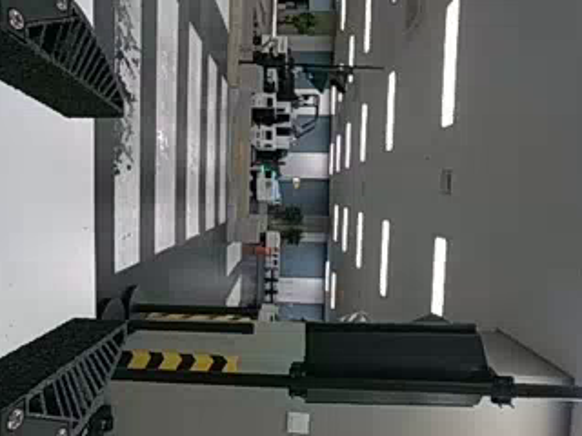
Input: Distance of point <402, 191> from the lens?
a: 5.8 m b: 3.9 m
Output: a
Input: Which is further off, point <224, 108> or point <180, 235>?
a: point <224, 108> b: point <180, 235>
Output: a
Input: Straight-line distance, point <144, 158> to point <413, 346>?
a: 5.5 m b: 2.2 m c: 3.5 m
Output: b
